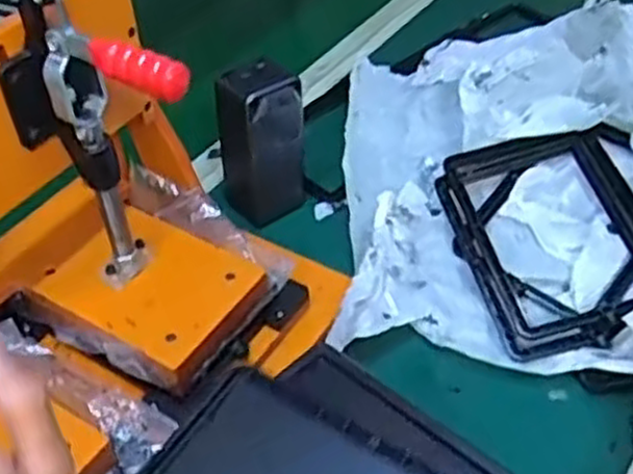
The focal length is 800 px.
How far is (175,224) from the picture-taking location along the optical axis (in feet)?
1.943

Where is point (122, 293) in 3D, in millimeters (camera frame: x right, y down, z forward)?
(-134, 39, 546)

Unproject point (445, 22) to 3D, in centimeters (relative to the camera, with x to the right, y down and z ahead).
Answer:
(14.6, -24.5, 92.8)

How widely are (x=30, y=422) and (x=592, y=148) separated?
19.50 inches

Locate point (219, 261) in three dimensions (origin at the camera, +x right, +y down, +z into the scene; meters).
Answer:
(-0.069, 0.017, 0.565)

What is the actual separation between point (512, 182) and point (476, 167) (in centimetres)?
4.0

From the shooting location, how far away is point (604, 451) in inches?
20.76

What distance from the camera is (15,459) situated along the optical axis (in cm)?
29.1

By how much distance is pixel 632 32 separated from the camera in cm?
61.1

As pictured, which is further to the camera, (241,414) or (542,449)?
(542,449)

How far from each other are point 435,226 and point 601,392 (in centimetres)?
16.9

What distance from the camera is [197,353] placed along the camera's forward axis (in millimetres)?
522

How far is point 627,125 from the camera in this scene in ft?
2.123

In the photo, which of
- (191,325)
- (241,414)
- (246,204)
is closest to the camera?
(241,414)

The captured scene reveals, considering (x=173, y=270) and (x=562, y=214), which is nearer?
(x=173, y=270)

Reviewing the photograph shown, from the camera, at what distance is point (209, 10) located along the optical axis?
1202 millimetres

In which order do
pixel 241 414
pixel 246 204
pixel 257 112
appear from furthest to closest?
pixel 246 204
pixel 257 112
pixel 241 414

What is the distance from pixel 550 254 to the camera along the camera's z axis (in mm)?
618

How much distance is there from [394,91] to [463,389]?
29.4 centimetres

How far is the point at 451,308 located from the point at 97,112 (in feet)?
0.955

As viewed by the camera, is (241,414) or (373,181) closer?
(241,414)

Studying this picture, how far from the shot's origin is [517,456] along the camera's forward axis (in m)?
0.538

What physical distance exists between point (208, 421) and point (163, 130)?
28.3 centimetres
